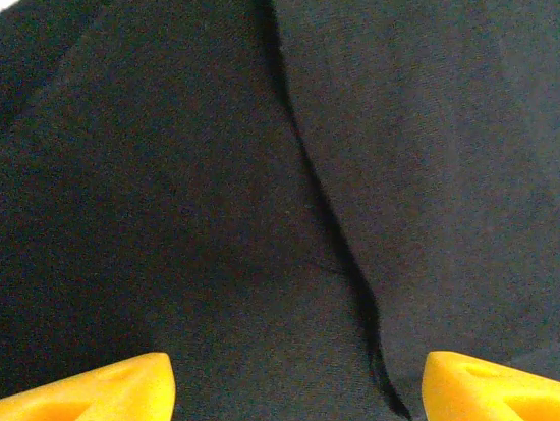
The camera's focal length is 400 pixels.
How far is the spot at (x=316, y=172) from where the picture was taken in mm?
117 millimetres
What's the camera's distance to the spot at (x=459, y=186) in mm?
146 millimetres
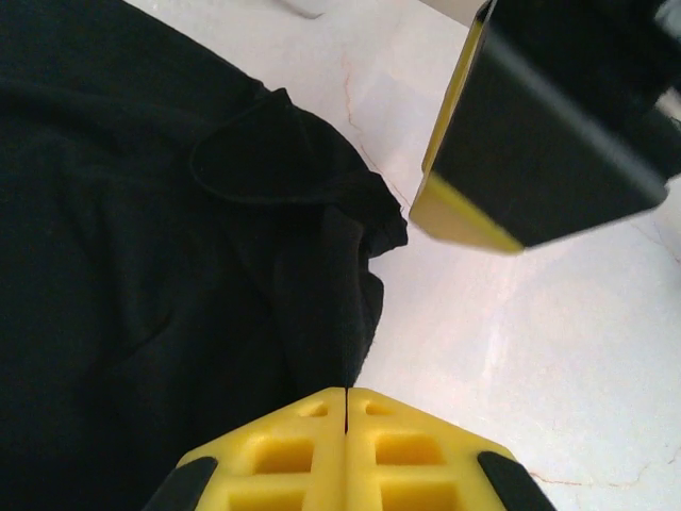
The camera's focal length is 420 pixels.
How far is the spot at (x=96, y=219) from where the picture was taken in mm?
180 millimetres
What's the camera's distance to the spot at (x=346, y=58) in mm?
339 millimetres
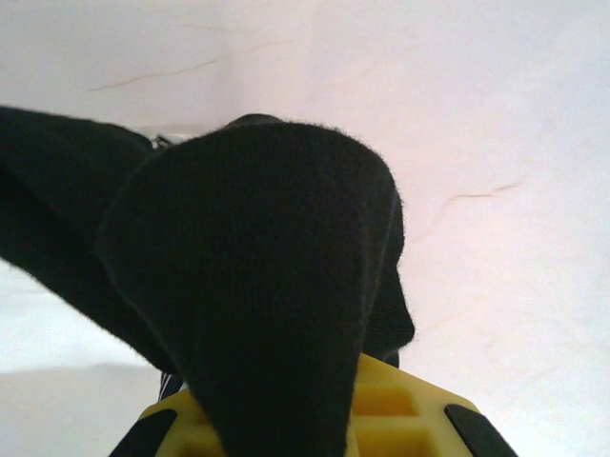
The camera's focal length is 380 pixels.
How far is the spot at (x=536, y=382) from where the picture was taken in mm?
311 millimetres
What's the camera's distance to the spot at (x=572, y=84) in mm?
356 millimetres
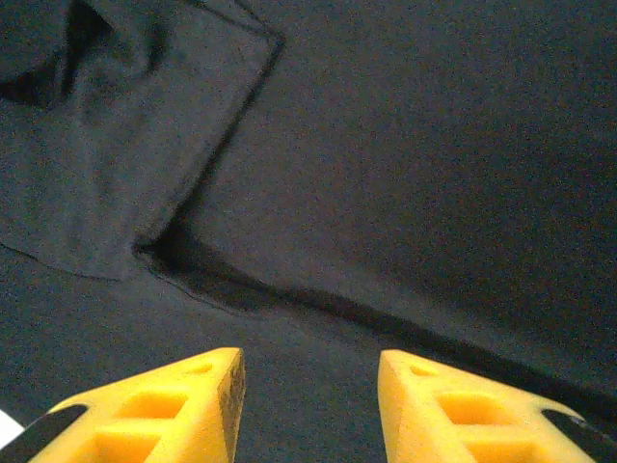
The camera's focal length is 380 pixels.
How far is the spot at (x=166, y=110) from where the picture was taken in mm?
185 millimetres
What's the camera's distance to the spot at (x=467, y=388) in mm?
71 millimetres
